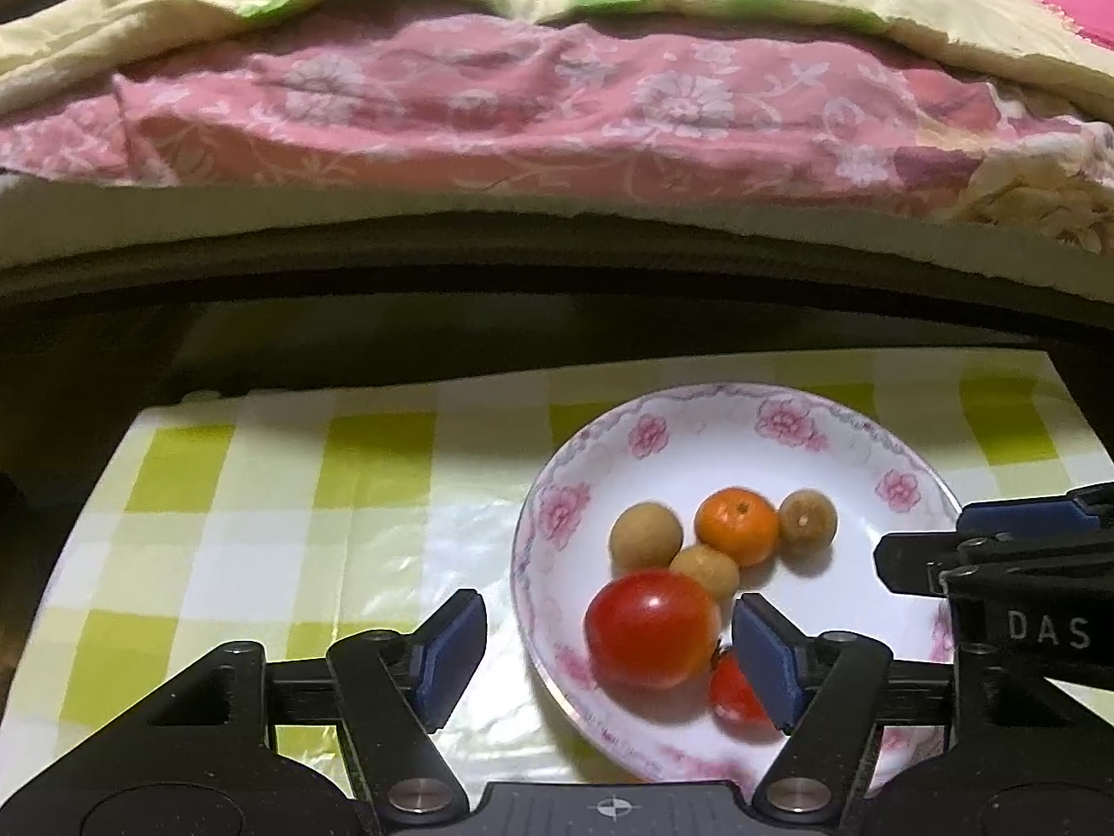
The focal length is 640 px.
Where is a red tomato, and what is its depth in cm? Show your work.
Pixel: (650, 623)
Edges: (652, 569), (652, 689)
Size in pixels = 689 - 569 = 120 px
Actual size: about 3.9 cm
Depth = focal length * actual size / size in pixels = 640 * 3.9 / 120 = 20.8 cm
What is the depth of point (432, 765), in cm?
6.7
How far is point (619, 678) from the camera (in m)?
0.199
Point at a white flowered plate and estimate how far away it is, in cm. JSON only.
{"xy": [689, 441], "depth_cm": 28.2}
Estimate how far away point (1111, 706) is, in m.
0.208
